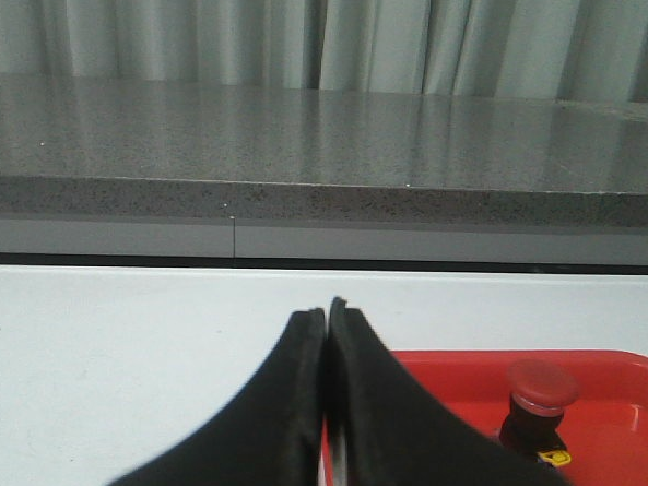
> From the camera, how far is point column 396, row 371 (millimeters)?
Along the camera's viewing axis, point column 396, row 371 is 89 mm out.
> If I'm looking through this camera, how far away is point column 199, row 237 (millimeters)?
The estimated depth of point column 199, row 237 from the camera is 564 mm.
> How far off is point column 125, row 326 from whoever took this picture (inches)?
Measured from the camera, point column 125, row 326 is 18.4 in away.
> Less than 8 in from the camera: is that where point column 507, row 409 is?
no
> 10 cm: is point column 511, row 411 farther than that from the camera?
yes
